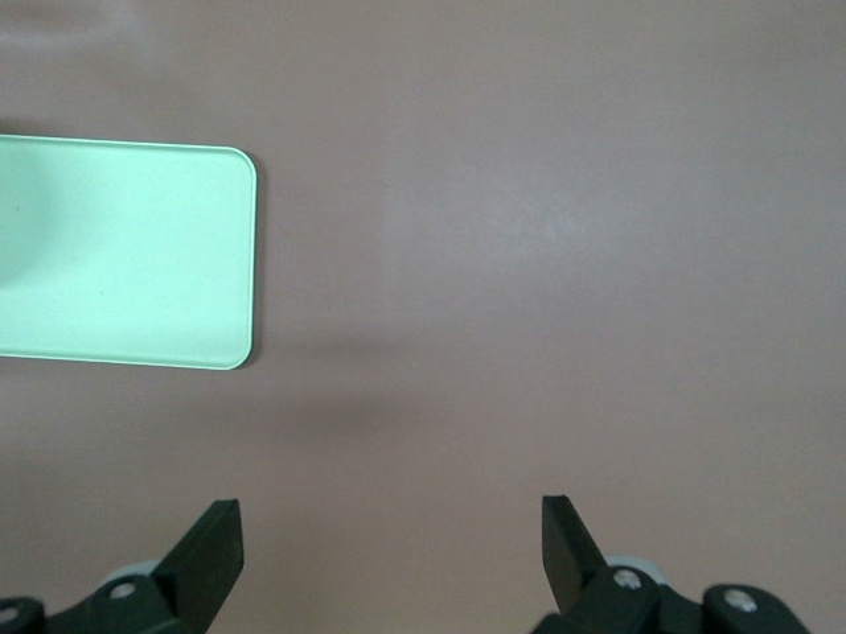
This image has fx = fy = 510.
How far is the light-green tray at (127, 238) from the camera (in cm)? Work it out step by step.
Physical span ≈ 26.6 cm
Opposite edges: (119, 362), (131, 143)
Apparent span = sqrt((131 - 119)^2 + (362 - 143)^2) = 219 px
Distance = focal length * physical span / apparent span = 510 * 26.6 / 219 = 61.9 cm
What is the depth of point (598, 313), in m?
0.61
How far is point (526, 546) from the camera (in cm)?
64.0
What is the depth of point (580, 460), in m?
0.63
